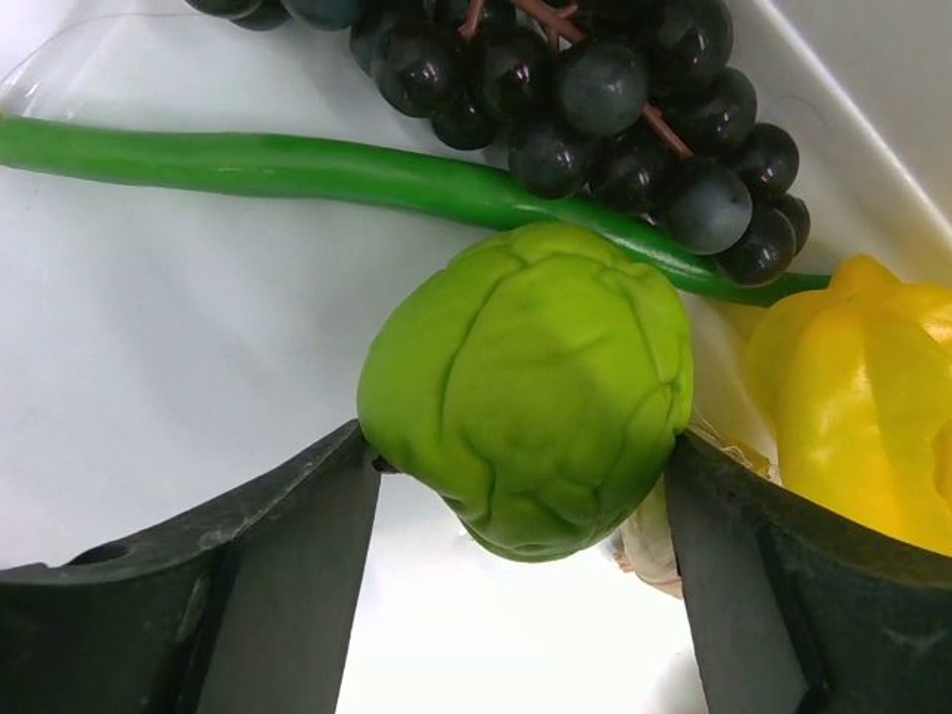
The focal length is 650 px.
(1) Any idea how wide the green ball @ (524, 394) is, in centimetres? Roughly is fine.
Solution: My estimate is 6 cm.
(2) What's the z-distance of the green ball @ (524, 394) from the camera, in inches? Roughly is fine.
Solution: I'd estimate 4 in.
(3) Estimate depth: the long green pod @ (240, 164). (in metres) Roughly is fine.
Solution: Roughly 0.14 m from the viewpoint.
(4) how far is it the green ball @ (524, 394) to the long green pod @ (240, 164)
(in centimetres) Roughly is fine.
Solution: Estimated: 9 cm.
